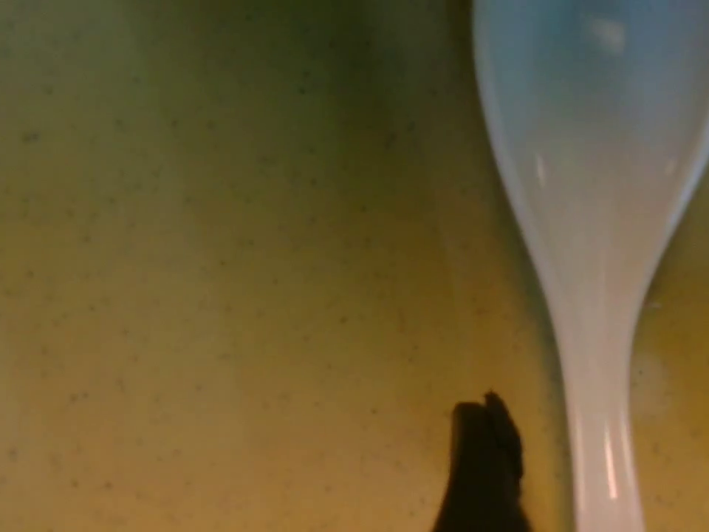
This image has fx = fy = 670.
The spoon handle at <600, 444> and point <463, 55> sit about 88 millimeters from each other.
Given the spoon handle at <600, 444> and point <604, 41>, the farther one from the lens is the spoon handle at <600, 444>.
Looking through the camera, point <613, 389> is about 143 millimeters away.
The photo places point <586, 227> at a depth of 135 millimeters.
The range from the camera to point <463, 55> is 124 millimeters.
The distance from the camera to point <645, 91> comes out to 127 millimeters.
The straight-line distance between point <604, 41> and point <703, 49> is 18 millimeters.
In camera coordinates, point <653, 64> has a depth of 125 millimeters.
